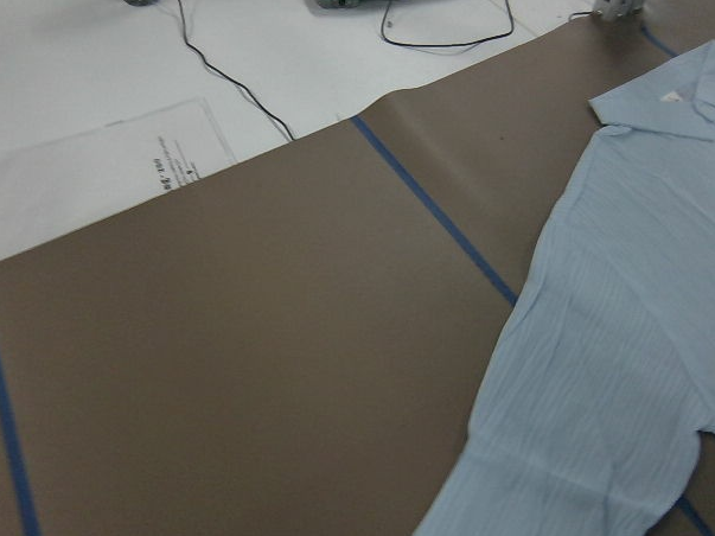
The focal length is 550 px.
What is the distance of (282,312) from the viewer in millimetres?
481

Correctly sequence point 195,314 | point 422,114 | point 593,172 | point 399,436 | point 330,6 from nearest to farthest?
point 399,436 < point 195,314 < point 593,172 < point 422,114 < point 330,6

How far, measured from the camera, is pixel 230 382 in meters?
0.445

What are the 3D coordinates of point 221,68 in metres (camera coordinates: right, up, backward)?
(-0.204, 0.299, -0.825)

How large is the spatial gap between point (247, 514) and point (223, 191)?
1.005ft

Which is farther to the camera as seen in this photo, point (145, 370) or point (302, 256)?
point (302, 256)

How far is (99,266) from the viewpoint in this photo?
505mm

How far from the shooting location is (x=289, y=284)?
1.631 feet

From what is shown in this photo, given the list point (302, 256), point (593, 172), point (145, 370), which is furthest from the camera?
point (593, 172)

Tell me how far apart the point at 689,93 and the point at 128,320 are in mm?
660

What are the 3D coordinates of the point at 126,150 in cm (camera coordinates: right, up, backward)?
(-30.5, 15.6, -72.7)

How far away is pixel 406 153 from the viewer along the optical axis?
0.587 meters

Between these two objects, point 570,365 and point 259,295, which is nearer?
point 570,365

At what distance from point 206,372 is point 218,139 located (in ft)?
1.294

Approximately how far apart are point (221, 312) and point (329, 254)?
0.364ft

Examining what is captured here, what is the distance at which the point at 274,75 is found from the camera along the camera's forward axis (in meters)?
0.817

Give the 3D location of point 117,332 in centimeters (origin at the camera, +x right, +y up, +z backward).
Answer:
(-20.3, -5.5, -46.8)

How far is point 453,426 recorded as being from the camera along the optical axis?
1.401 feet

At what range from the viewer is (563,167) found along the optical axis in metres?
0.578

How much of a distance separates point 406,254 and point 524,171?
0.166 m

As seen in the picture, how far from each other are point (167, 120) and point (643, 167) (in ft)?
1.963

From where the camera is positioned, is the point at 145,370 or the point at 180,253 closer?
the point at 145,370

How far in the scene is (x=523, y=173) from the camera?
0.573m
